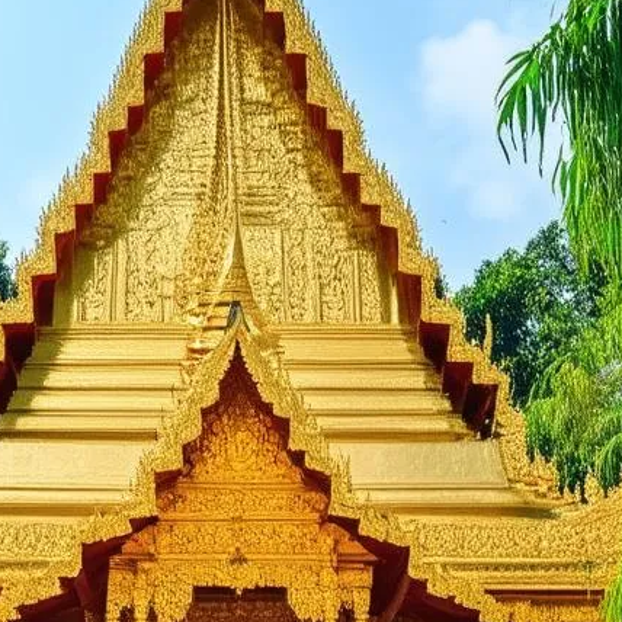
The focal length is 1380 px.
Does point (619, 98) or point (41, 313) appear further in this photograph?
point (41, 313)

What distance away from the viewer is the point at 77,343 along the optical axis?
54.4 feet

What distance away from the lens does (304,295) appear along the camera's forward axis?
17.3 m

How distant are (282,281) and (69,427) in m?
3.49

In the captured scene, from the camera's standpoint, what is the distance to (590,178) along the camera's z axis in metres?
7.07

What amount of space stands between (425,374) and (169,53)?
5890mm

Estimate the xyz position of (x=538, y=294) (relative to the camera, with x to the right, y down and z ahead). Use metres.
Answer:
(4.74, -0.34, 29.35)

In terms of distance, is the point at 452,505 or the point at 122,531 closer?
the point at 122,531

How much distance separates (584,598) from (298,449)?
352 cm

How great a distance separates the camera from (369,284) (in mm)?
17383

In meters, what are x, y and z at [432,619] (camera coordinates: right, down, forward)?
(1.21, 3.09, 13.81)

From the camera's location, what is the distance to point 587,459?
69.3ft

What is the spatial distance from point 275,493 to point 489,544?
8.15ft

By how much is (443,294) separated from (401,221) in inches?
49.2

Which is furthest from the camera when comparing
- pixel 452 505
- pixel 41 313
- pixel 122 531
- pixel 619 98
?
pixel 41 313

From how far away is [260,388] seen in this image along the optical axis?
1233 centimetres

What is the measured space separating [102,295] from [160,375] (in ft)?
5.34

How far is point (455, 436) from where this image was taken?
610 inches

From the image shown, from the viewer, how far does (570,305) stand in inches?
1116

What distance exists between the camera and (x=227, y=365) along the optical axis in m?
12.3

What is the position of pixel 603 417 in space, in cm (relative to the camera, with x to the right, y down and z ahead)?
(411, 151, 1974)

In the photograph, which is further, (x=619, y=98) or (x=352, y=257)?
(x=352, y=257)

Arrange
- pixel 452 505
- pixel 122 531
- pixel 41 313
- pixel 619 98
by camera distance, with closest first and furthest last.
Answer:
pixel 619 98 → pixel 122 531 → pixel 452 505 → pixel 41 313
